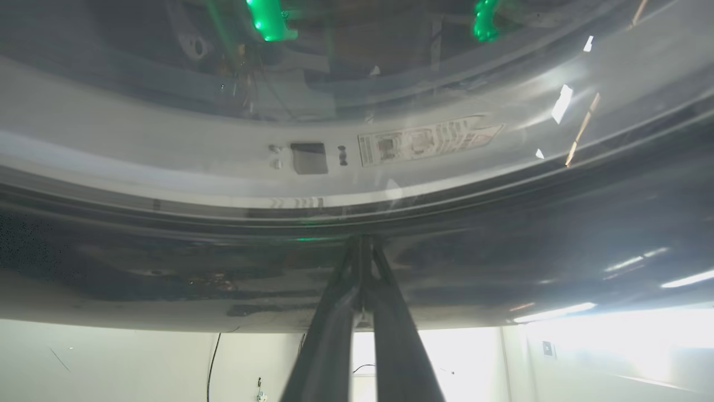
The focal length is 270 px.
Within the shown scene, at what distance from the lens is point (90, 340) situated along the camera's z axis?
1.582 ft

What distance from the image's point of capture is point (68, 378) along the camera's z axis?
419 mm

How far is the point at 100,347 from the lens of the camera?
50.3cm

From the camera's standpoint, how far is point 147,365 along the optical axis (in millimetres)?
611

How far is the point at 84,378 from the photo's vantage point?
45.3 centimetres
